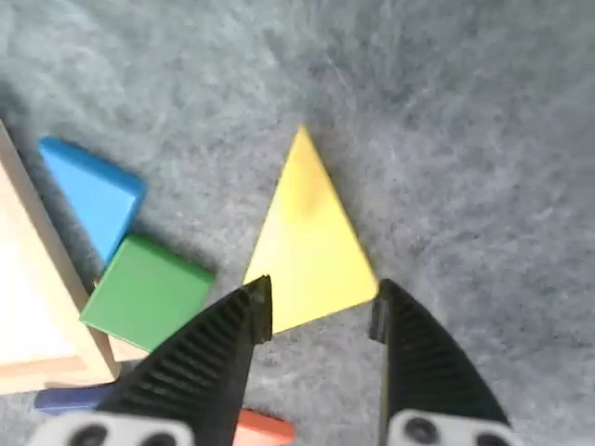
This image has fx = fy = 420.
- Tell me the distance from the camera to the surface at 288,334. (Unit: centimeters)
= 17.8
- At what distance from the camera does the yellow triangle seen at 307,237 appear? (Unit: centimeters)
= 15.3
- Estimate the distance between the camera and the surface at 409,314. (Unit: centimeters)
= 10.9
